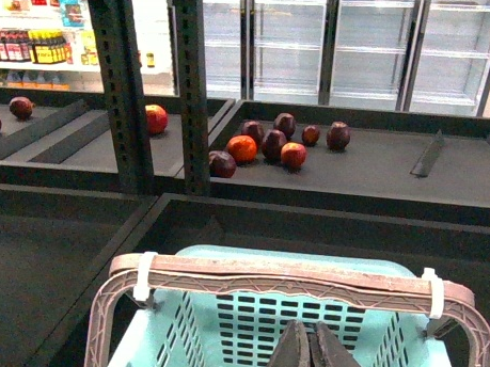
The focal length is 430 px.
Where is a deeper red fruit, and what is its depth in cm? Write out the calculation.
Position in the image: (274, 141)
Endpoints: (268, 159), (279, 130)
Apparent span = √((279 - 268)² + (159 - 130)²) = 31 px
Physical span ≈ 9.4 cm
Depth = focal length × physical span / apparent span = 430 × 9.4 / 31 = 130.4 cm
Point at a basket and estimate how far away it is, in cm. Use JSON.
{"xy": [192, 355], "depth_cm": 53.0}
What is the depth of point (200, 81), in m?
0.803
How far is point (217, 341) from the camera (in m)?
0.575
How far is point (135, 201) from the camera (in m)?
0.927
